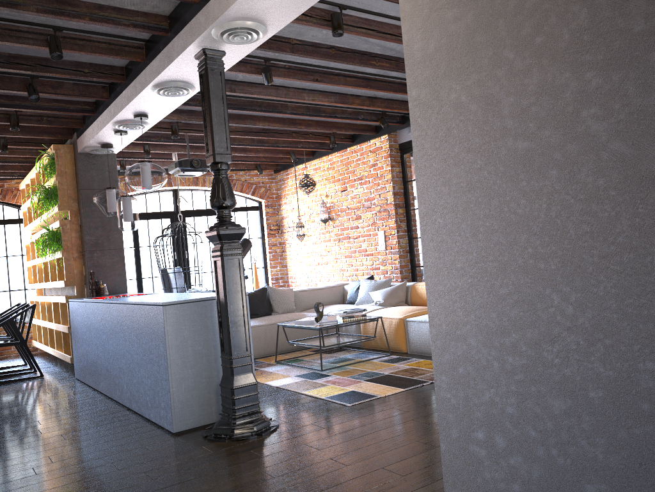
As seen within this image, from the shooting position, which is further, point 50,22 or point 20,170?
point 20,170

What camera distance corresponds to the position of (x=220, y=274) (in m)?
3.52

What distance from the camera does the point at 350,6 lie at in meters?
3.88

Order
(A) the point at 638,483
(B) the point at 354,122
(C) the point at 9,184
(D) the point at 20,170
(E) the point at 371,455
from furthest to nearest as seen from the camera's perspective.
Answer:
(C) the point at 9,184
(D) the point at 20,170
(B) the point at 354,122
(E) the point at 371,455
(A) the point at 638,483

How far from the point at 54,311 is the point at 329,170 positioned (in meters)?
4.20

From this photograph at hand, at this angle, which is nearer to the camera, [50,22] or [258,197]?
[50,22]

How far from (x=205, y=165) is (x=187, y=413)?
3.67m

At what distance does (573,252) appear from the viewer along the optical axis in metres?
1.53

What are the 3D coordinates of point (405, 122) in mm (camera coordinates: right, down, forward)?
(968, -1588, 7068)

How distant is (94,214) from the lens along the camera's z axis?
20.4 feet

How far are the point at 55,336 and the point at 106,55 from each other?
13.5 feet

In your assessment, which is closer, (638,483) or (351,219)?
(638,483)

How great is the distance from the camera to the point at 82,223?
6.18 m

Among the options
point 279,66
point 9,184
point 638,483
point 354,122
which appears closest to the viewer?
point 638,483

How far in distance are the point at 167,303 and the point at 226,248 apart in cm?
54

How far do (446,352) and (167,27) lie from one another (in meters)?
2.98

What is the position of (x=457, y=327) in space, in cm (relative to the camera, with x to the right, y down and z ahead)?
(43, 26, 188)

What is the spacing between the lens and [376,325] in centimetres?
559

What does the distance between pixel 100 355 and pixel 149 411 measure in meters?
1.33

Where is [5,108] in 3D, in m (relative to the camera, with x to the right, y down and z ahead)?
(-2.86, -1.25, 5.04)

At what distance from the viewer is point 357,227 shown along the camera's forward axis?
26.4 feet

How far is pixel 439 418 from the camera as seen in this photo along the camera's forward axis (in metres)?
1.98

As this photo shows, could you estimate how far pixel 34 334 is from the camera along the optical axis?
27.7ft
